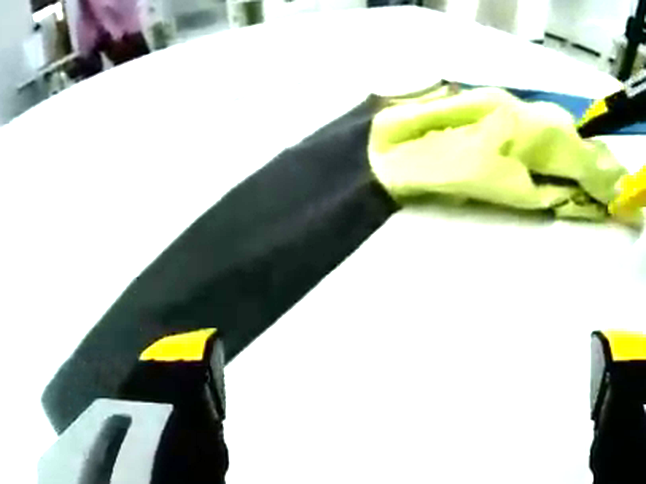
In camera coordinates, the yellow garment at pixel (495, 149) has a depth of 0.242 metres.
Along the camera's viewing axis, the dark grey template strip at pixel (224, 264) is 0.239 metres out.
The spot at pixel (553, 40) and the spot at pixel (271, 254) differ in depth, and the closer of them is the spot at pixel (271, 254).
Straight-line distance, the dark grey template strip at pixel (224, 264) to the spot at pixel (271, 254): 0.036 metres.
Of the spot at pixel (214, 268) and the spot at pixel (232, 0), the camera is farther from the spot at pixel (232, 0).
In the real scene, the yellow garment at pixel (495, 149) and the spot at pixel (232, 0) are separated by 2.227 metres, point to point.
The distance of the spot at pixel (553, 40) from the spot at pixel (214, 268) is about 5.145 metres.
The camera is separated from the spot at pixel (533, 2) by 2.769 metres.
